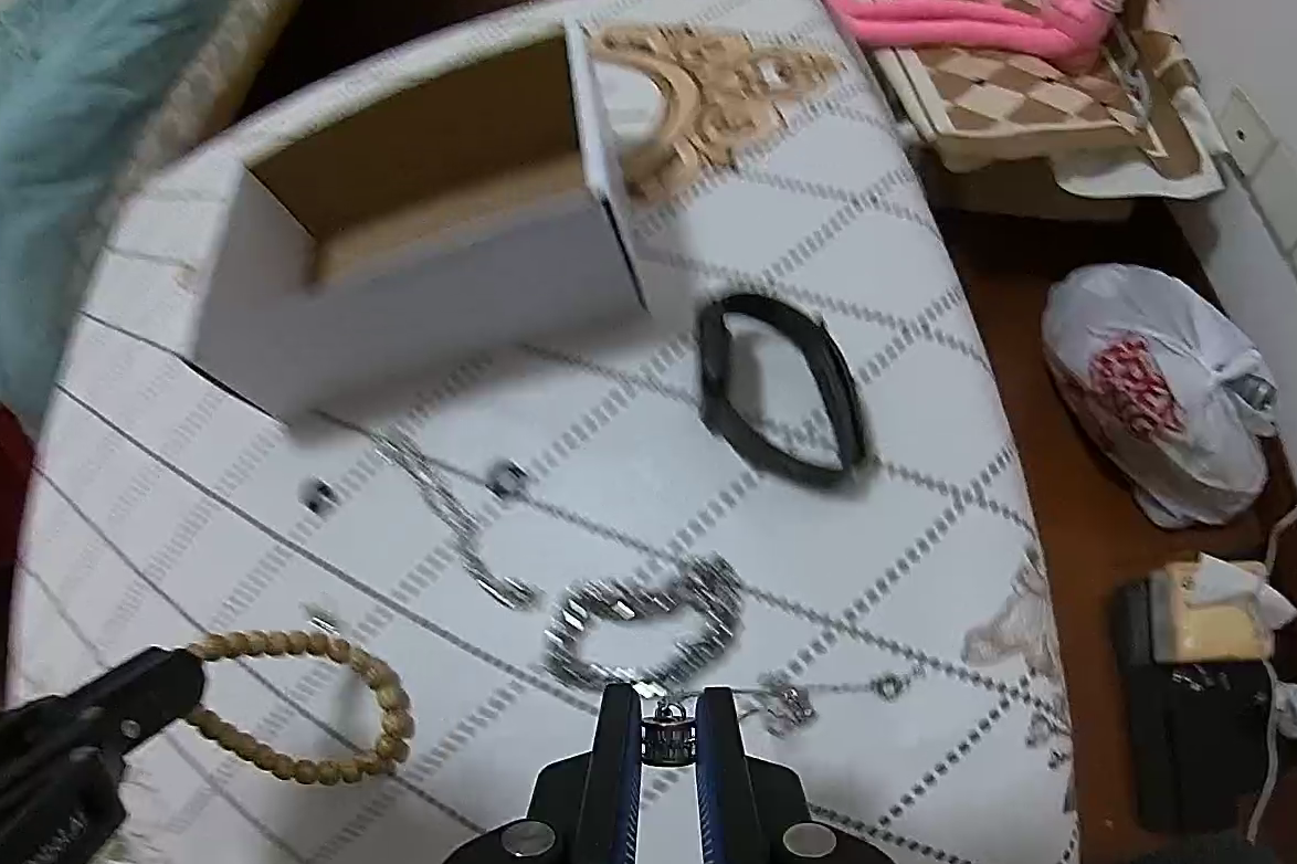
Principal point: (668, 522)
Prompt: Tell me the coordinates of the black wristband in the camera's frame of reference, where the axes are x forward, y right, z down, in millimetres.
Response: (232, 44, -75)

